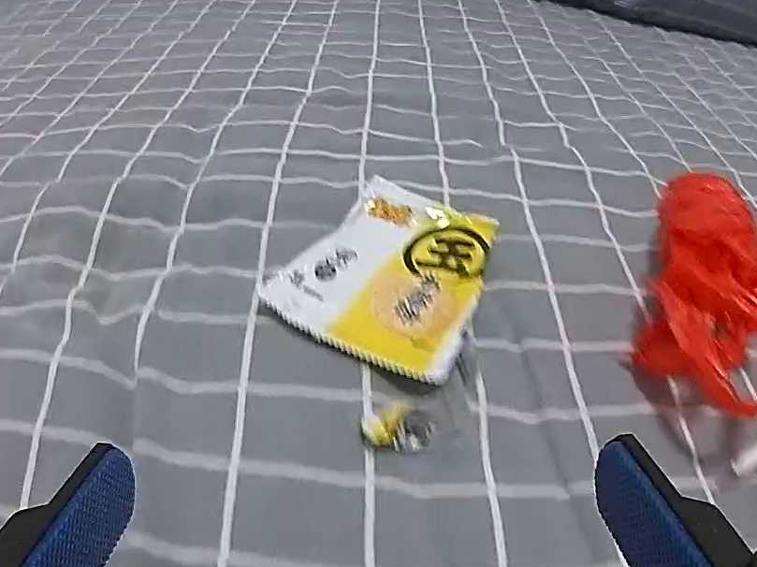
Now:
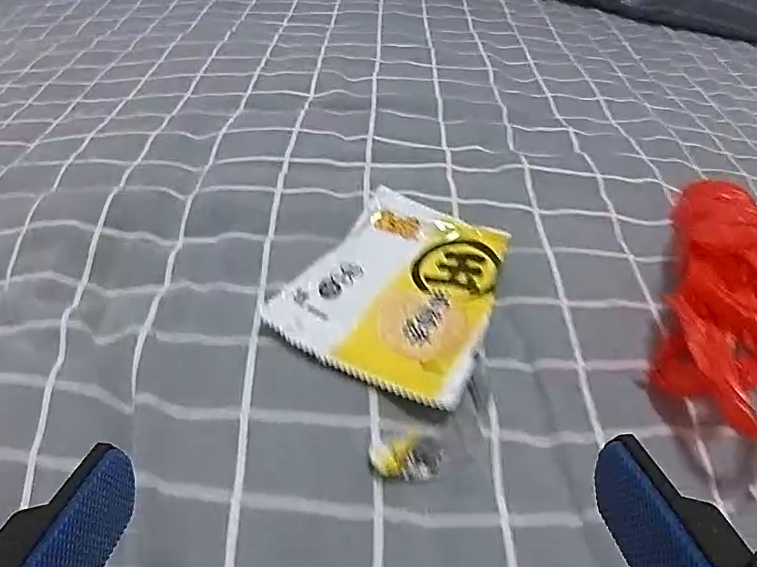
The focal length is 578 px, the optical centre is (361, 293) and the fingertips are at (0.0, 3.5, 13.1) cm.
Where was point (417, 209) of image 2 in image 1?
[410, 198]
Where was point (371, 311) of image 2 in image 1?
[365, 292]
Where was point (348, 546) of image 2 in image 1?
[341, 512]
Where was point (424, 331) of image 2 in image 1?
[415, 311]
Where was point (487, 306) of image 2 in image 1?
[475, 288]
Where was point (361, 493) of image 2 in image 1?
[354, 462]
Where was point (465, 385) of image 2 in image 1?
[453, 361]
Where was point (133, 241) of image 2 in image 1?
[136, 228]
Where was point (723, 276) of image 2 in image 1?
[705, 261]
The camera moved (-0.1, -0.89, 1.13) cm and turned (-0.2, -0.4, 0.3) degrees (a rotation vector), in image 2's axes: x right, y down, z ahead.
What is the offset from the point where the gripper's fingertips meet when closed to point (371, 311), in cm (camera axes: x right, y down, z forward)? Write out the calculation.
In image 1: (365, 292)
Lens distortion: small
Without the rotation = (365, 292) rotated by (0.2, 0.4, -0.3) degrees = (369, 290)
Shift in y = 290 − 311 = -21 px
Pixels from centre = 290 − 293 = -3 px
Depth = (focal length × move down − pixels from centre × move ahead) ÷ shift = (578 × (-0.89) − (-3) × 1.13) ÷ (-21) = (-514.42 − (-3.39)) ÷ (-21) = -511.03 ÷ (-21) = 24.3 cm
Right of the camera = (x − centre x) × depth ÷ focal length = (371 − 361) × 24.3 ÷ 578 = 0.4 cm
Down from the camera = (y − centre y) × depth ÷ focal length = (311 − 293) × 24.3 ÷ 578 = 0.8 cm
From the fingertips = (right, down, depth) − fingertips = (0.4, 0.8, 24.3) − (0.0, 3.5, 13.1) = (0.4, -2.7, 11.2) cm
Is that point where the fingertips would close? no
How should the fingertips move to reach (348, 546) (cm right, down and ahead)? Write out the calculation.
In image 1: (341, 512)
Lens distortion: too large to triangulate
Estimated depth ≈ 17.9 cm
Right of the camera ≈ -0.4 cm
Down from the camera ≈ 8.4 cm
From the fingertips = (right, down, depth) − fingertips = (-0.4, 8.4, 17.9) − (0.0, 3.5, 13.1) = (-0.4, 4.9, 4.8) cm
Is that point where the fingertips would close? no
